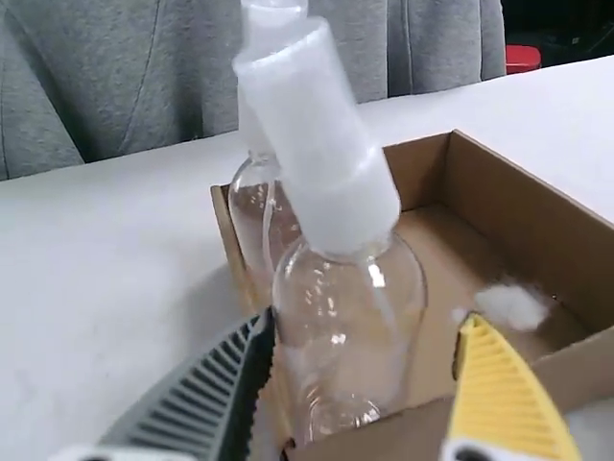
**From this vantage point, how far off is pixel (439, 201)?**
29 centimetres

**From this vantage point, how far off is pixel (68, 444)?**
18 centimetres

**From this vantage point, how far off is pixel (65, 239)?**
30 centimetres

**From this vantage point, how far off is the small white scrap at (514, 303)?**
22 centimetres

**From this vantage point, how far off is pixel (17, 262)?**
28 centimetres

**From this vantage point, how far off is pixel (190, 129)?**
42 centimetres

